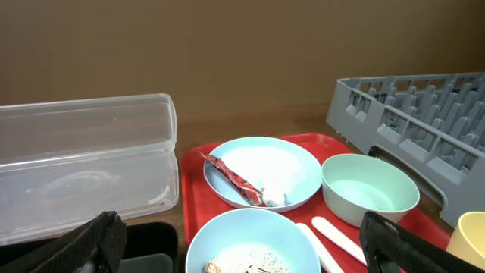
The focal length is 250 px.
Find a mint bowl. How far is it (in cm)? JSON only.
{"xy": [367, 190], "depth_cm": 36.5}
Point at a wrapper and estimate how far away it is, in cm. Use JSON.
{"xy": [239, 182], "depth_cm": 36.6}
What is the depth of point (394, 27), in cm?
63.2
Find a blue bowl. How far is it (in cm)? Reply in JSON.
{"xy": [254, 239], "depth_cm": 26.4}
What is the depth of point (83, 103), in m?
0.402
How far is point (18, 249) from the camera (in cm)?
23.9
